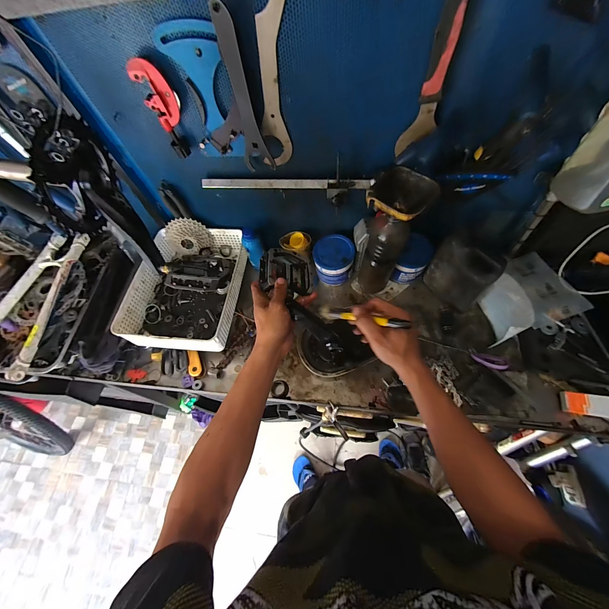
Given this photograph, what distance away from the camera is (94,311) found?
2.340 ft

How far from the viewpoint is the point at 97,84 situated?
0.460 m

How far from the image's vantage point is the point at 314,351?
2.189 feet

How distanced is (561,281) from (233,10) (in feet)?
2.518

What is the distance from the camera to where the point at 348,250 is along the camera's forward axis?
66.5 centimetres

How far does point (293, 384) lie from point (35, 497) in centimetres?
163.6

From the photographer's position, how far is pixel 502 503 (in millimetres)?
321

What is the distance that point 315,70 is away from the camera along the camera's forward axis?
429 millimetres

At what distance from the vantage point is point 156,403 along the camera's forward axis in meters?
1.219

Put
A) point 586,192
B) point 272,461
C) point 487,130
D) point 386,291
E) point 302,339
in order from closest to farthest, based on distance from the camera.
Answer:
point 586,192 → point 487,130 → point 302,339 → point 386,291 → point 272,461

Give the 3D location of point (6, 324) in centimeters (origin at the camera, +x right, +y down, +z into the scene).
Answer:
(-73.1, 4.9, 66.3)

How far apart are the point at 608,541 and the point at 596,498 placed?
0.340 feet

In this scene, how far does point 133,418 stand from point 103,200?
150.0cm

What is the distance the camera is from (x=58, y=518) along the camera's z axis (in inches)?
50.52

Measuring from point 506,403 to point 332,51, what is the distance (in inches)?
27.76

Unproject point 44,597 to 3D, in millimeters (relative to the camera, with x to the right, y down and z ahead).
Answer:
(-1113, 1259, 1158)

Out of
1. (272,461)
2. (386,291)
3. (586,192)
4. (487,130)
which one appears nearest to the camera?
(586,192)

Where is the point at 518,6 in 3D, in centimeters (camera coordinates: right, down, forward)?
(25.4, -35.3, 32.1)

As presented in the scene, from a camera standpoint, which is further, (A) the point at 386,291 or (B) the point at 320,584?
(A) the point at 386,291

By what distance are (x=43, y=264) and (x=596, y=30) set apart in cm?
108.3

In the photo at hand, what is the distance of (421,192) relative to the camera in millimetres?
470

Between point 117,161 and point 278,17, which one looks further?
point 117,161

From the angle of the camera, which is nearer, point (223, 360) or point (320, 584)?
point (320, 584)
